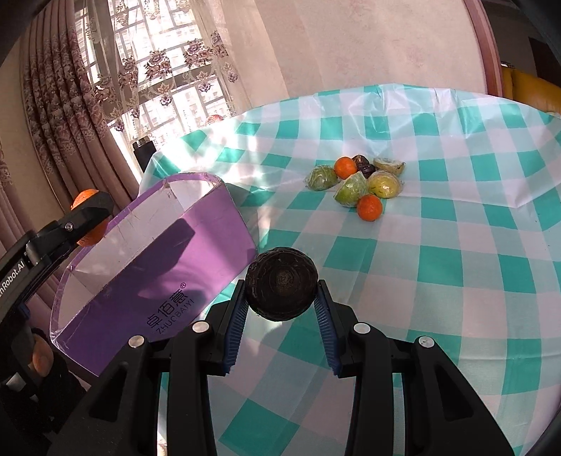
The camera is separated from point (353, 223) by 30.0 centimeters.
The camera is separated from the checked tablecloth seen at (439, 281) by 18.0 centimeters.
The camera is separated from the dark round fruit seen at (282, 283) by 10.8 centimeters.
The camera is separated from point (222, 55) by 88.9 centimeters.
